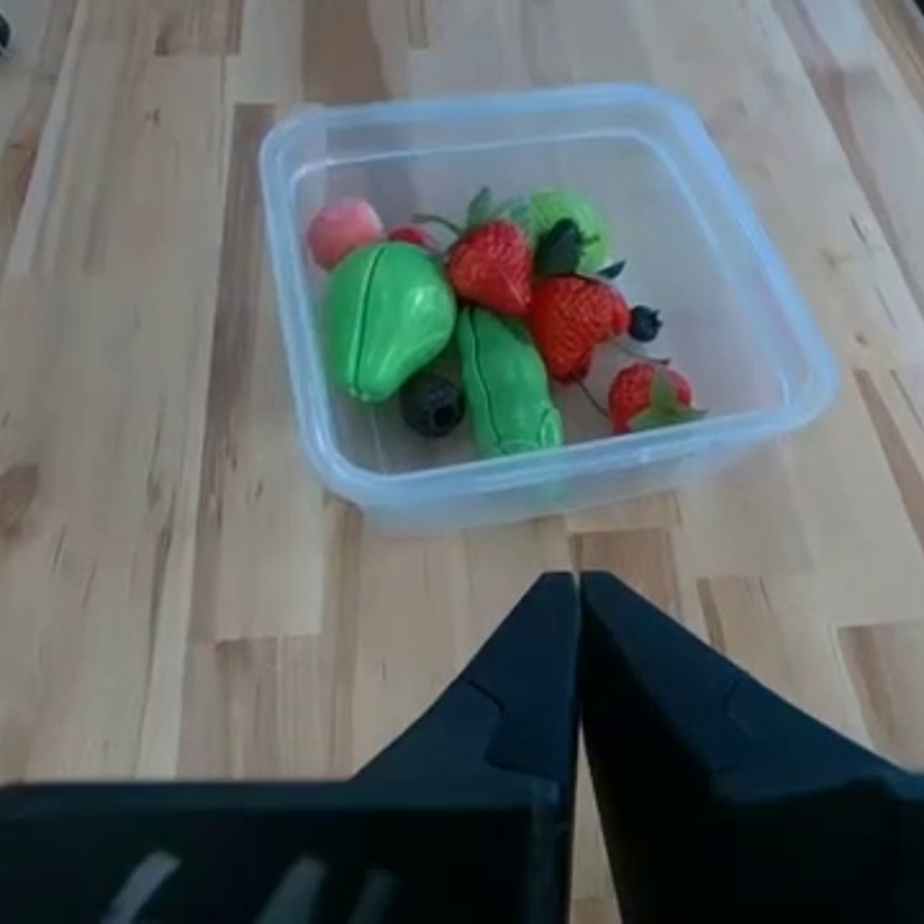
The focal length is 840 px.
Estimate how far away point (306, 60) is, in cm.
43.8
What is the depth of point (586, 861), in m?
0.253
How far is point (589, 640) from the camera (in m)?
0.087
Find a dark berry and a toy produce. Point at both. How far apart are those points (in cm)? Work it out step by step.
Dark berry: pixel (429, 396), depth ≈ 31.5 cm
Toy produce: pixel (391, 304), depth ≈ 30.2 cm
Difference in the image plane ≈ 3.5 cm
Depth difference = 31.5 - 30.2 = 1.3 cm
Straight-line distance = sqrt(difference in the image plane^2 + depth difference^2) = sqrt(3.5^2 + 1.3^2) = 3.7 cm
